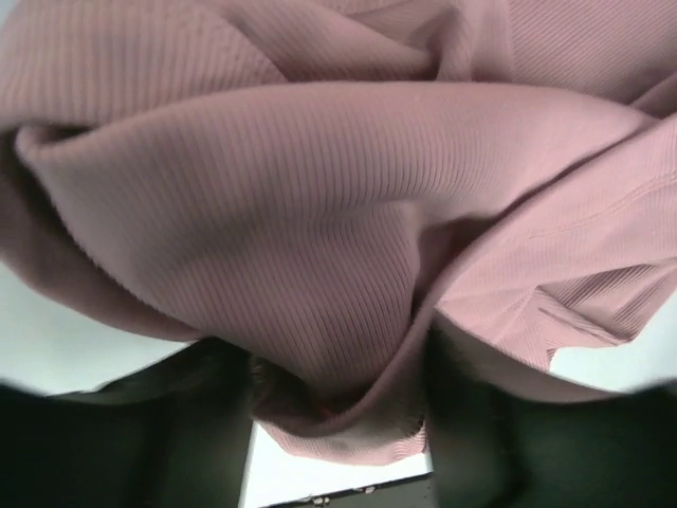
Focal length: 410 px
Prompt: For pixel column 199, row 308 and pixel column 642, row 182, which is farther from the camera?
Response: pixel column 642, row 182

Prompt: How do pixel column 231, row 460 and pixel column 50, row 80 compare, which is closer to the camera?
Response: pixel column 50, row 80

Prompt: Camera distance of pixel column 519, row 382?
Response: about 0.073 m

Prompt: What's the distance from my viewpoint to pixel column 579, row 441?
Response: about 0.049 m

